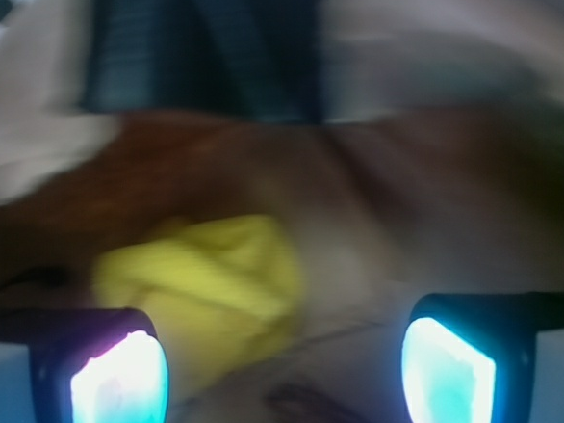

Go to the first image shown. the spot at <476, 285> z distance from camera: 12.5cm
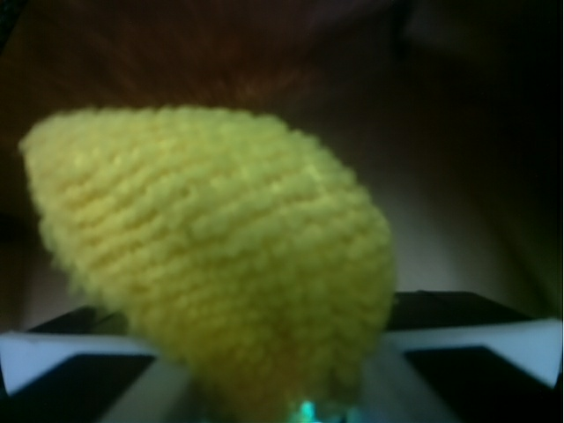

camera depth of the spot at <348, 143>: 9.5cm
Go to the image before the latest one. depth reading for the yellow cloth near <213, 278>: 11.5cm
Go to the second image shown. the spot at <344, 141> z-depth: 9.6cm
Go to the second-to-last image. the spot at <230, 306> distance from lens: 11.6cm
